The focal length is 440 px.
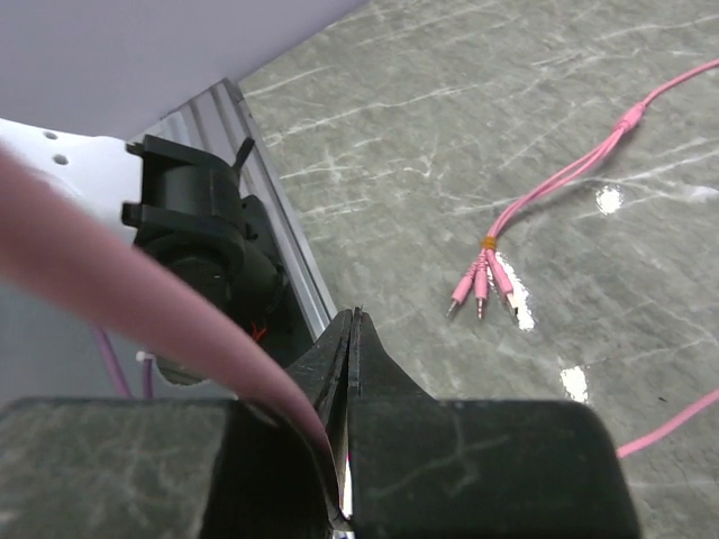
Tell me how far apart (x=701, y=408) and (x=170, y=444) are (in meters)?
0.304

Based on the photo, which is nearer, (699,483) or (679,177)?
(699,483)

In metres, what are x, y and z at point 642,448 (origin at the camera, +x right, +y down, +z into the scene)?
(0.156, 0.103, 0.248)

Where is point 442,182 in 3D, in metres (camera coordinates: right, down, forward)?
(0.062, -0.071, 0.368)

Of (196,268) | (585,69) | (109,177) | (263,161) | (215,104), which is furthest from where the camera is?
(215,104)

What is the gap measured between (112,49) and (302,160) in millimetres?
236

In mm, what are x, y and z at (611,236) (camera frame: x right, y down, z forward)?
(169, -21, 305)

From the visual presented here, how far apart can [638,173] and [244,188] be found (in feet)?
1.122

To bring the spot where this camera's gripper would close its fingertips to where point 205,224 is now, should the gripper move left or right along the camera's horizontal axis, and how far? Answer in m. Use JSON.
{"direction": "left", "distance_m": 0.086}

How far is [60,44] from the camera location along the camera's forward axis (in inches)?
17.00

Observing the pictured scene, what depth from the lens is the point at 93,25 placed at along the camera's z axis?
43.1 cm

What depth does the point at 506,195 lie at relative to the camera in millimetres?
344

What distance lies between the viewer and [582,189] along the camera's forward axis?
0.326m

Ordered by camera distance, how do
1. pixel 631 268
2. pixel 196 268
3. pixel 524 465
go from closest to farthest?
pixel 524 465
pixel 196 268
pixel 631 268

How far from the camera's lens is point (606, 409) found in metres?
0.262

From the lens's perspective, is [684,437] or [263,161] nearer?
[684,437]

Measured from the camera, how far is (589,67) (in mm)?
370

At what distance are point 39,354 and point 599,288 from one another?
0.500 m

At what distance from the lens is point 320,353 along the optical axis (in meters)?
0.105

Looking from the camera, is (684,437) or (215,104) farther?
(215,104)

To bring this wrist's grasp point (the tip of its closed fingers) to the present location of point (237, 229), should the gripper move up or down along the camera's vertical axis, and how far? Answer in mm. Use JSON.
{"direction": "up", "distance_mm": 42}

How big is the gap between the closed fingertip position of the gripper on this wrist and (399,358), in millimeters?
176

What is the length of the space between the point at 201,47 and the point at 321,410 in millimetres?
525

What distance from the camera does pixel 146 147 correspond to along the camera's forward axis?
252 mm

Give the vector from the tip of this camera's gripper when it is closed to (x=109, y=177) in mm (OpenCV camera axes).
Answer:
(-130, -65, 79)

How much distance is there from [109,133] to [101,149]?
343mm

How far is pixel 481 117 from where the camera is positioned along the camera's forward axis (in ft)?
1.260
